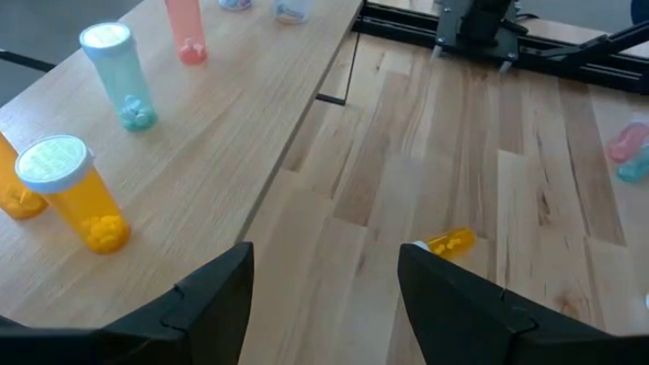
**Question:** Trimming the picture strip by strip from its bottom, does the white cap at (55, 162) survive longer than the pink bottle at (192, 55)?
**Answer:** no

**Question:** Does the left half of the photo contain more or less of the pink bottle at (192, 55) than the right half?
**Answer:** more

**Question:** In the camera image, which side of the pink bottle at (192, 55), left or right, is the one nearer the gripper?
**Answer:** right

